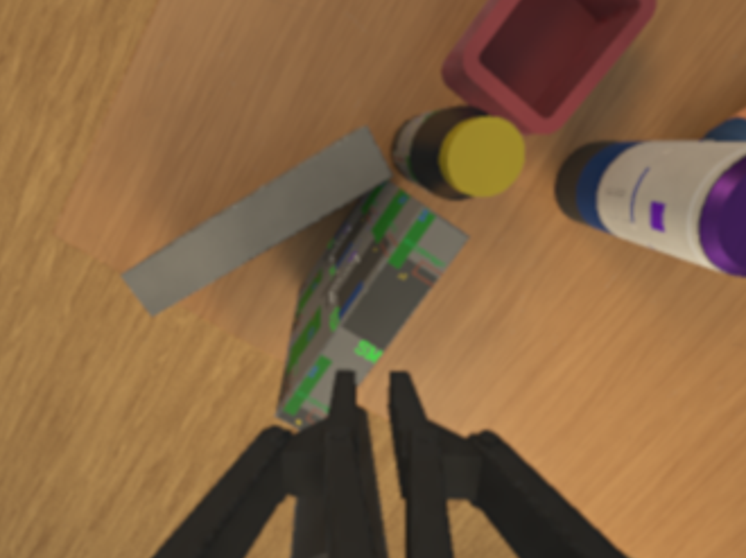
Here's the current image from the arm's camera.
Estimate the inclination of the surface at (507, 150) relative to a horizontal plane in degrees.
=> 0°.
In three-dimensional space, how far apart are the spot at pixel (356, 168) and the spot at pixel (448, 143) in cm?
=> 4.8 centimetres.
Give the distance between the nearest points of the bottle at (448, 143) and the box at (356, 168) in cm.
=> 1.0 centimetres.
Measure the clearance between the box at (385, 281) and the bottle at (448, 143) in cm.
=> 0.6 centimetres.
